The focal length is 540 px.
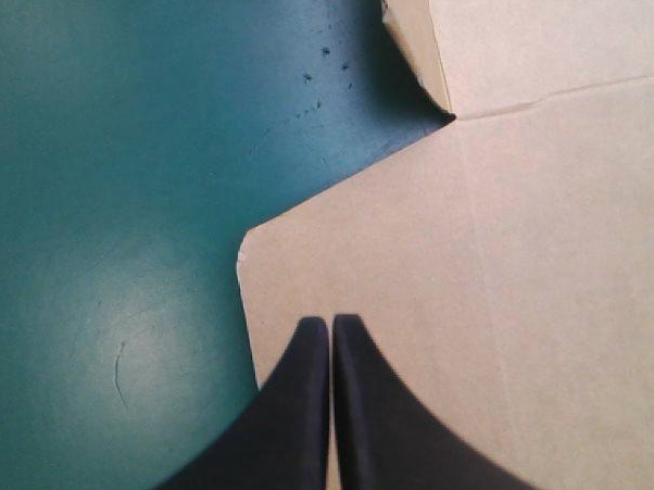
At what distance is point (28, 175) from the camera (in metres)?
0.235

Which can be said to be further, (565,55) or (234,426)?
(565,55)

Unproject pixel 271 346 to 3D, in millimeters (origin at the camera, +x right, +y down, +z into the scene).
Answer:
(-24, 43, 234)

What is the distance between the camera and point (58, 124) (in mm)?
233

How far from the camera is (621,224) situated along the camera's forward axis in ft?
0.737

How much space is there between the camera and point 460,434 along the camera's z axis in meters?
0.233

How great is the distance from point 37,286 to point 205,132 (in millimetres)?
100

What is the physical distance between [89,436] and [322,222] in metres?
0.137

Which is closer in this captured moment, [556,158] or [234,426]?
[234,426]

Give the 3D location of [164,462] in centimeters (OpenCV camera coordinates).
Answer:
(-7.0, 9.3, 23.9)

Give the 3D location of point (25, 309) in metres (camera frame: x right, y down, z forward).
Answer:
(-0.131, 0.028, 0.238)

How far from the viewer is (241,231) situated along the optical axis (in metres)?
0.232

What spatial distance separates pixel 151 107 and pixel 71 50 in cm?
4.3

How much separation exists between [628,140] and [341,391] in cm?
19.2

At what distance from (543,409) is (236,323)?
13.4 centimetres

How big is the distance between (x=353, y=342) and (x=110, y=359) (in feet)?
0.559

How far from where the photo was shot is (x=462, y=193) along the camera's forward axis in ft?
0.745

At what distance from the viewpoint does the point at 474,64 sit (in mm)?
224

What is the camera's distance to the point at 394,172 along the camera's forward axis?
0.748 ft

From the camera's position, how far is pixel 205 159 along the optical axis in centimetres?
23.1

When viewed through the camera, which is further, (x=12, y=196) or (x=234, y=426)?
(x=12, y=196)
